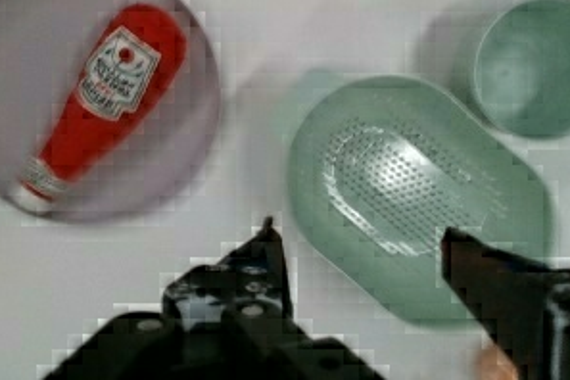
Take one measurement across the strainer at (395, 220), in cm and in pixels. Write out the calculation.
Physical size ≈ 18.1 cm
Opposite edges: (345, 276), (481, 127)
Size in the image = √((481 − 345)² + (276 − 127)²) = 202 px
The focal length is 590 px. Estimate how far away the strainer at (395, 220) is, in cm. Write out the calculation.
Depth = focal length × physical size / size in the image = 590 × 18.1 / 202 = 52.9 cm
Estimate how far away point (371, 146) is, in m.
0.55
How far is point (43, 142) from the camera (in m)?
0.55
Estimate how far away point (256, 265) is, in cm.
13.3
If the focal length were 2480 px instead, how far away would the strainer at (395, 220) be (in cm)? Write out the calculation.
Depth = focal length × physical size / size in the image = 2480 × 18.1 / 202 = 222.2 cm
